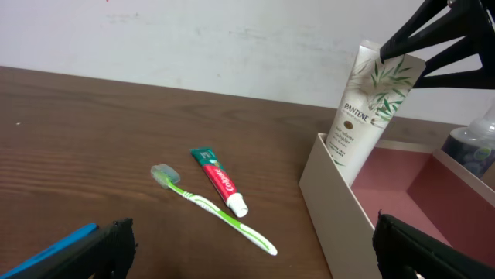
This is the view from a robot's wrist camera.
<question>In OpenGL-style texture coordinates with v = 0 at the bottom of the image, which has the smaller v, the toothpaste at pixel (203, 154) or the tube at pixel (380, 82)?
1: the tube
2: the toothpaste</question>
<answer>2: the toothpaste</answer>
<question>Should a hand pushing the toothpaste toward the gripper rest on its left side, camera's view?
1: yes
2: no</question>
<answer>1: yes</answer>
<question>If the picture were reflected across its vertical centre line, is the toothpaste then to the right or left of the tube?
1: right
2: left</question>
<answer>1: right</answer>
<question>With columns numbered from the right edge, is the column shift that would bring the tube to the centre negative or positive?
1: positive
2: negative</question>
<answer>1: positive</answer>
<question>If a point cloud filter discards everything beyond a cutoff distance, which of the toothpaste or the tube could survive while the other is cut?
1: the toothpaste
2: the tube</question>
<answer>2: the tube</answer>
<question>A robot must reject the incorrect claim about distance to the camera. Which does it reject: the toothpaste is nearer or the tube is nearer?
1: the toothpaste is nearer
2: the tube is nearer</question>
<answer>1: the toothpaste is nearer</answer>
